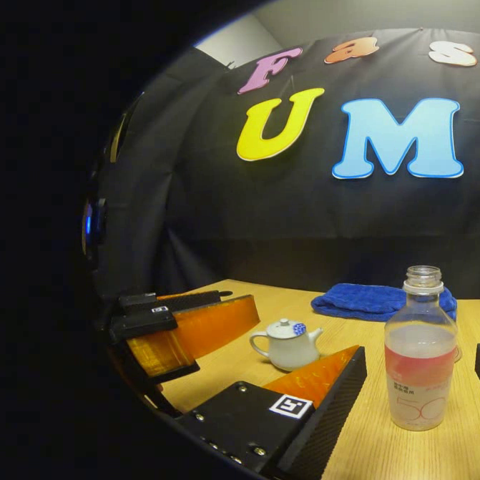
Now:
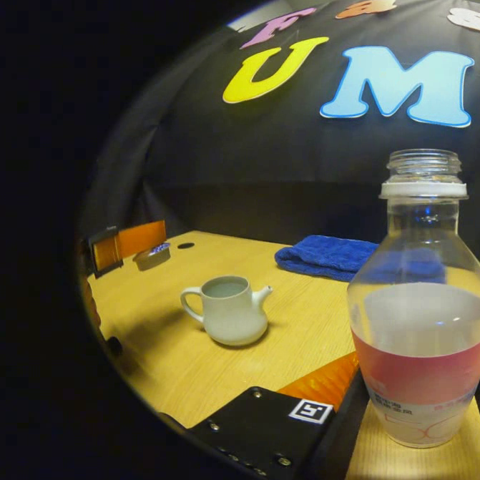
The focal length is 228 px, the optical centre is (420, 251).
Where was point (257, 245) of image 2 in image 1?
[292, 293]
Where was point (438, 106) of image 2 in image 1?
[433, 159]
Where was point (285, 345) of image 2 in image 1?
hidden
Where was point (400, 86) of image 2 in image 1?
[398, 142]
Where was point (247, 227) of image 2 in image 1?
[278, 275]
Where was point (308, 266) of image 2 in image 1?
[340, 310]
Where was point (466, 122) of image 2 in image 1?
[460, 171]
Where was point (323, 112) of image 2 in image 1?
[335, 174]
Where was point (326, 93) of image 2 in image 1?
[334, 152]
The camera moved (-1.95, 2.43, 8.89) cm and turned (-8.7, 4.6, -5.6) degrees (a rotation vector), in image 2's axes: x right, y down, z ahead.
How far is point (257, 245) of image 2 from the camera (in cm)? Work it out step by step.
Same point in image 1: (292, 293)
Lens distortion: too large to triangulate
Depth ≈ 47.4 cm
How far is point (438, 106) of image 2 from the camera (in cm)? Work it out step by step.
Same point in image 1: (433, 159)
Lens distortion: too large to triangulate
Depth ≈ 42.3 cm
